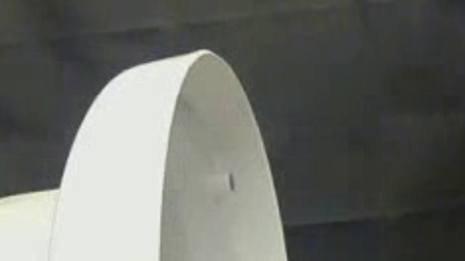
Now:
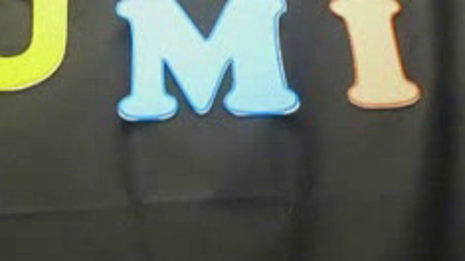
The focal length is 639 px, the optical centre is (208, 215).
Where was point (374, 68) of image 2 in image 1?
out of view
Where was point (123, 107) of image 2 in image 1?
out of view
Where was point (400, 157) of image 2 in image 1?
out of view
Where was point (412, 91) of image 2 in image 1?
out of view
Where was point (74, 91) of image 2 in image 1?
out of view
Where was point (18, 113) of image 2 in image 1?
out of view
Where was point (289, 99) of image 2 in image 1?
out of view
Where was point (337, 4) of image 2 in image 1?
out of view
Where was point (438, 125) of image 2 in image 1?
out of view
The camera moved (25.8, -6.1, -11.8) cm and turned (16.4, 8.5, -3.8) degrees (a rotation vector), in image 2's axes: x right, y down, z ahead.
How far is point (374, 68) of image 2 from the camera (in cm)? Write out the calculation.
Match in image 1: out of view, so can't triangulate
Estimated depth ≈ 130.4 cm
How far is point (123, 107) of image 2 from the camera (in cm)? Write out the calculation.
Match in image 1: out of view, so can't triangulate
Estimated depth ≈ 123.6 cm
